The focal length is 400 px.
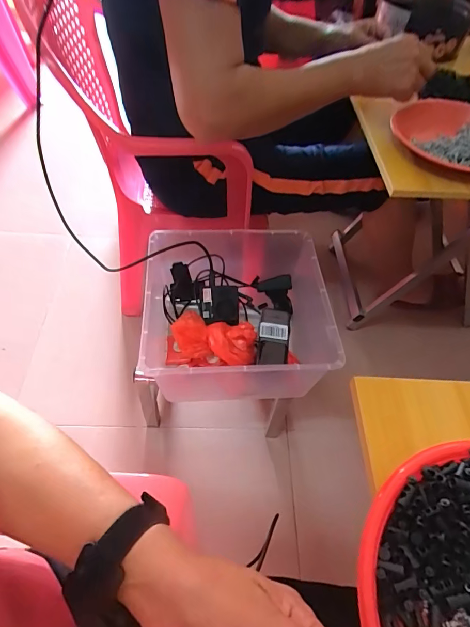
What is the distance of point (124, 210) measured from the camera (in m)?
0.845

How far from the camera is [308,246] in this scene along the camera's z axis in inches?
30.06

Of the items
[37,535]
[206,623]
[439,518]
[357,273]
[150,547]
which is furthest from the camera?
[357,273]

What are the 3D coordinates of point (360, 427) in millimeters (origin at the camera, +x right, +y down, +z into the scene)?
(125, 114, 400)

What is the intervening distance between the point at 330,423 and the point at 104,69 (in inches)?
33.22

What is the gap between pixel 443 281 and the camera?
1162mm

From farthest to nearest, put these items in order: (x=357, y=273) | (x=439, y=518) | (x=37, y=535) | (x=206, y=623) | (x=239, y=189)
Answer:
(x=357, y=273), (x=239, y=189), (x=439, y=518), (x=37, y=535), (x=206, y=623)

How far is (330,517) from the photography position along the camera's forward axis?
827 mm

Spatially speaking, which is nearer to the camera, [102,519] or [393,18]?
[102,519]

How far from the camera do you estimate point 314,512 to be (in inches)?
32.98

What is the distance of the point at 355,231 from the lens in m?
1.227

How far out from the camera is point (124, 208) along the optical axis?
84.2cm

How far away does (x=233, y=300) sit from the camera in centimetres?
73.4

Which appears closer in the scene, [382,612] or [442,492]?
[382,612]

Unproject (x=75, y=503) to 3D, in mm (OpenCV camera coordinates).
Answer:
(-108, 129, 272)

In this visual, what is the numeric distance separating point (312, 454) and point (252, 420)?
0.486 feet

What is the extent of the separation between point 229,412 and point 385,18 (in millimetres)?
943

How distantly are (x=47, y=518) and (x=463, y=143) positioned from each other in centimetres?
70.8

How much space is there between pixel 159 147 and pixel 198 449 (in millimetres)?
615

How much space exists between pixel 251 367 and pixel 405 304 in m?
0.758

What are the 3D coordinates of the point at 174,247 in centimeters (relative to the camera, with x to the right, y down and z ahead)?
(-10.8, -11.8, 71.8)

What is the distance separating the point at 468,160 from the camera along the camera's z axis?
59.2cm

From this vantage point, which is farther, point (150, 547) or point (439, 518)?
point (439, 518)
